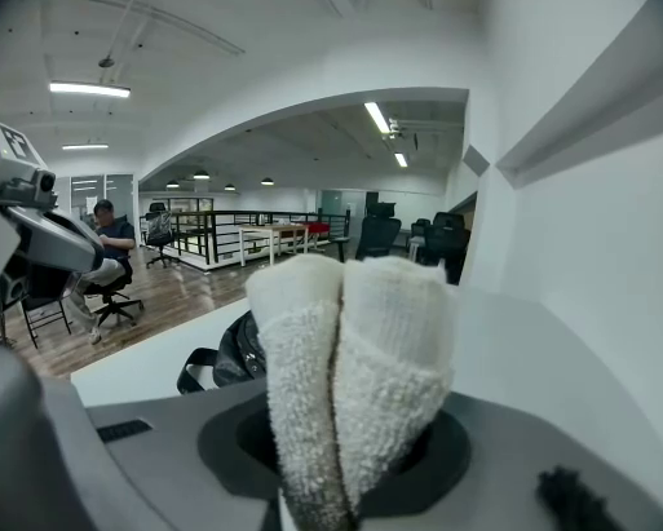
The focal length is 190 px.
measured depth of point (278, 162) (feet):
16
camera depth of point (495, 141) (feet):
3
farther item, point (228, 293) vs point (518, 265):
point (228, 293)
estimated depth of point (194, 310) (feet):
6
point (296, 199) distance to camera (feet):
17
